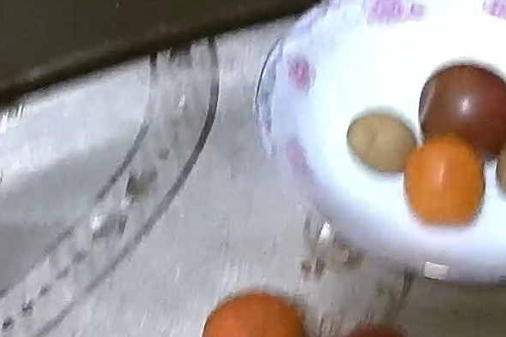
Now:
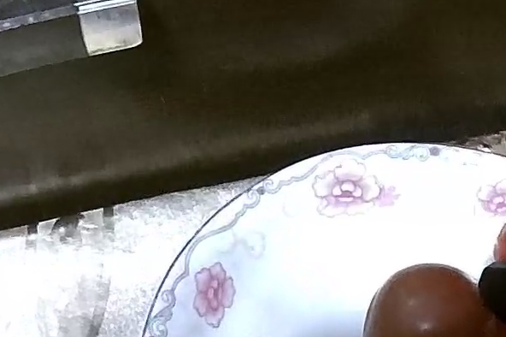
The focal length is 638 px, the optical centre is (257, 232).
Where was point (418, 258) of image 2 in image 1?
[453, 57]
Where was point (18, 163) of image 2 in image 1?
[139, 10]
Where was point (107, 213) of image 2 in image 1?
[210, 40]
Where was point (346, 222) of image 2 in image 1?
[391, 30]
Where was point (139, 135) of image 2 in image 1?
out of view
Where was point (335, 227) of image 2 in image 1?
[381, 35]
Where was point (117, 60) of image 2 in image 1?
out of view
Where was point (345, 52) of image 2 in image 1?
out of view
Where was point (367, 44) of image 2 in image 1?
out of view
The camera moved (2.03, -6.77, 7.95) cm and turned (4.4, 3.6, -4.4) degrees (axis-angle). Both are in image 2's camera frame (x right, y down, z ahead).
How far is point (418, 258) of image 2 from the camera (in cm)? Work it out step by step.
Match in image 1: (453, 57)
Lens distortion: too large to triangulate
Estimated depth ≈ 23.0 cm
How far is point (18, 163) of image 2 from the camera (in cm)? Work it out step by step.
Match in image 1: (139, 10)
Lens distortion: too large to triangulate
Estimated depth ≈ 23.1 cm
